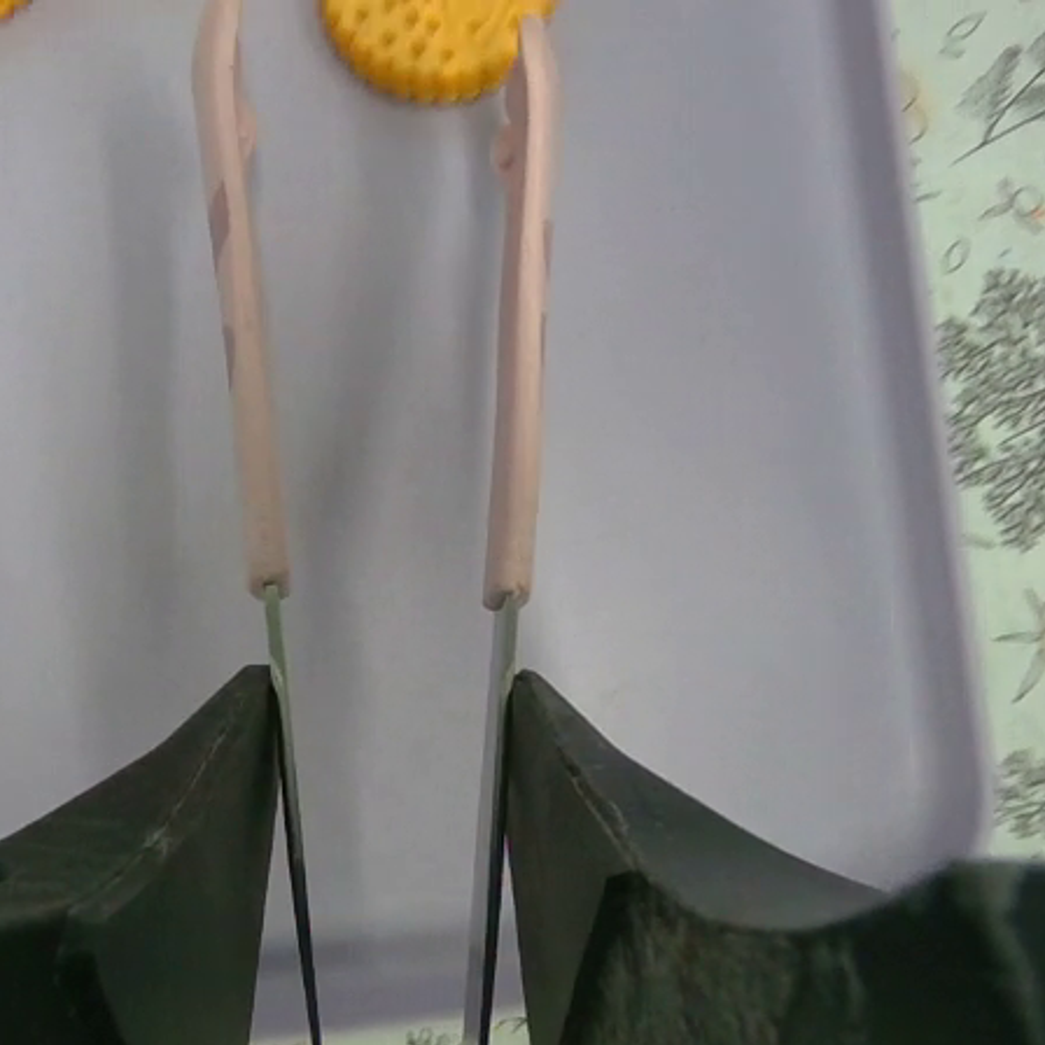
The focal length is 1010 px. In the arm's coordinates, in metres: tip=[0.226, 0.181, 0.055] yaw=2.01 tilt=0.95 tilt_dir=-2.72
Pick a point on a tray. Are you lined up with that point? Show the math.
Tray: at (12, 484)
Where the gripper would land if it went straight down: (391, 684)
Gap right in the picture ≈ -0.076 m
Gap up in the picture ≈ 0.041 m
Picture right, in the arm's axes = (cos(yaw), sin(yaw)) = (cos(2.01), sin(2.01)) = (-0.425, 0.905)
Picture up, in the arm's axes = (-sin(yaw), cos(yaw)) = (-0.905, -0.425)
Move = gap right × picture right + gap up × picture up = -0.076 × (-0.425, 0.905) + 0.041 × (-0.905, -0.425) = (-0.005, -0.086) m
Goal = tip + move = (0.226, 0.181) + (-0.005, -0.086) = (0.221, 0.095) m
Distance to move = √((-0.005)² + (-0.086)²) = 0.086 m
Lined up (within 0.02 m)? 0.086 ≥ 0.02, so no
